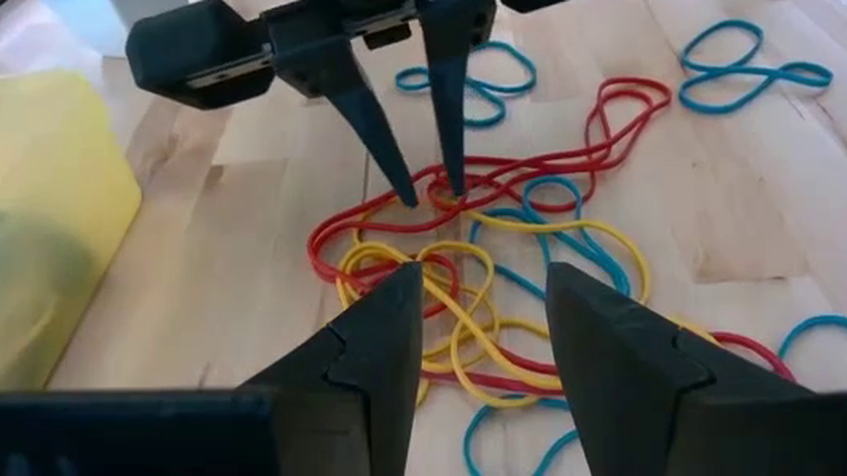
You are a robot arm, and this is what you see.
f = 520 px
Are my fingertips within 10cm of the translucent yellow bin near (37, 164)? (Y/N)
N.
